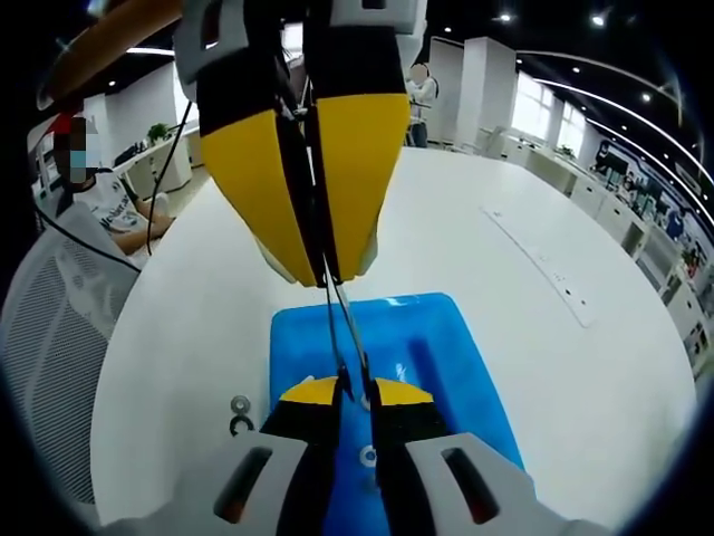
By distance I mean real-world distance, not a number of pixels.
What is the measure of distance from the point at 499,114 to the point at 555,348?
180.44 inches

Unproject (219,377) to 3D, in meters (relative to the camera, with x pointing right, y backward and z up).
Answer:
(-0.112, -0.151, -0.084)

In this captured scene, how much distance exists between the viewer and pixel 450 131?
12.117 feet

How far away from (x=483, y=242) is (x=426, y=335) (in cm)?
20.5

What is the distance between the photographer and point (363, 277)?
244 mm

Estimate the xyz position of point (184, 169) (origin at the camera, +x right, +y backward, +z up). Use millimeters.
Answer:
(-2581, -2534, 1538)

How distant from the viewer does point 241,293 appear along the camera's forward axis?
22.0 centimetres

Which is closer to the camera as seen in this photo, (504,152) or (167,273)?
(167,273)

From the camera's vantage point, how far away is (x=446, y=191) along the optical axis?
44.0cm

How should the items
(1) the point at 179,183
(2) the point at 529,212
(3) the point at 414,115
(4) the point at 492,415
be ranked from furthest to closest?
1. (1) the point at 179,183
2. (3) the point at 414,115
3. (2) the point at 529,212
4. (4) the point at 492,415

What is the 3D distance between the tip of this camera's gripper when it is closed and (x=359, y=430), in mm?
43

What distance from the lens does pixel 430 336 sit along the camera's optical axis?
17.2 centimetres

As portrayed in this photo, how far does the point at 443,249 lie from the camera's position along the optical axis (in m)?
0.288

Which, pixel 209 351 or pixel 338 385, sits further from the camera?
pixel 209 351

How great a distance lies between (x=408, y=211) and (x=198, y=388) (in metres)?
0.355

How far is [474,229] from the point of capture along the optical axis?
334 millimetres

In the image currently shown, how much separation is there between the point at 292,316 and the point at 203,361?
4.15 inches

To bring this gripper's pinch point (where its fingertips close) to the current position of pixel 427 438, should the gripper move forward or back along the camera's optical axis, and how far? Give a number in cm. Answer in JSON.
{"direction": "back", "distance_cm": 6.6}

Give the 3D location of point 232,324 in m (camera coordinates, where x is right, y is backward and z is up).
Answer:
(-0.116, -0.191, -0.047)

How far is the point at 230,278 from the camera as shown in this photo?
0.234 m

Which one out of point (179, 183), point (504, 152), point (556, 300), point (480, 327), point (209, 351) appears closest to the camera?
point (209, 351)

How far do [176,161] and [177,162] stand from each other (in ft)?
0.095

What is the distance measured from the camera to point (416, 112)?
6.489ft

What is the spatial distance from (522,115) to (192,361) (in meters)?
5.413

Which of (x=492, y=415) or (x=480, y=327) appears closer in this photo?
(x=492, y=415)

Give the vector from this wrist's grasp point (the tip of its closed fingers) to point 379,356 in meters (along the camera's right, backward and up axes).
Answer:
(0.012, -0.050, -0.003)

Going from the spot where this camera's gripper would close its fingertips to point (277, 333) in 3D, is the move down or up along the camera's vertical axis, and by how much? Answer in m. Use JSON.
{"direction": "up", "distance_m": 0.026}
